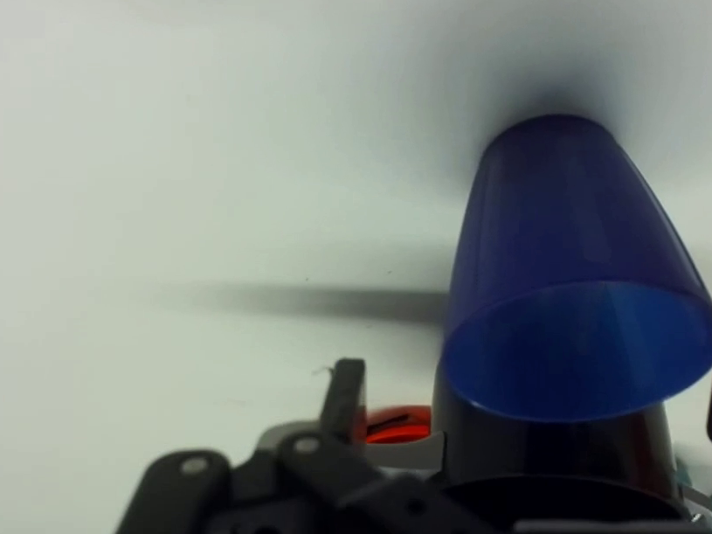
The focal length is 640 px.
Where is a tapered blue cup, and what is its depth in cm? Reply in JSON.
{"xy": [585, 329], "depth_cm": 21.5}
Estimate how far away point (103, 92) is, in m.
0.209
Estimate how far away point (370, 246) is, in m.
0.269
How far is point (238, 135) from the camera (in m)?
0.222
